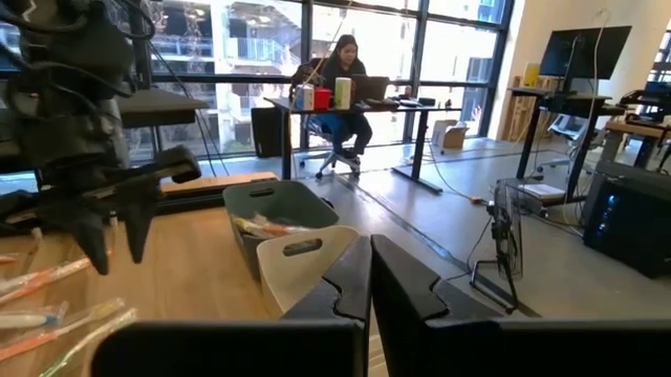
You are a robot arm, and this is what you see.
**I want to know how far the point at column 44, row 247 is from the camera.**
About 0.516 meters.

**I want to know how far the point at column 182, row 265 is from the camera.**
About 0.502 meters.

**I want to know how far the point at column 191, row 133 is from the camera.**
About 3.458 meters.

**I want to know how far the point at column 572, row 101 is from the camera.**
About 2.559 meters.

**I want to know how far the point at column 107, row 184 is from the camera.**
About 0.326 meters.

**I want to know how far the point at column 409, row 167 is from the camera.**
About 3.760 meters.

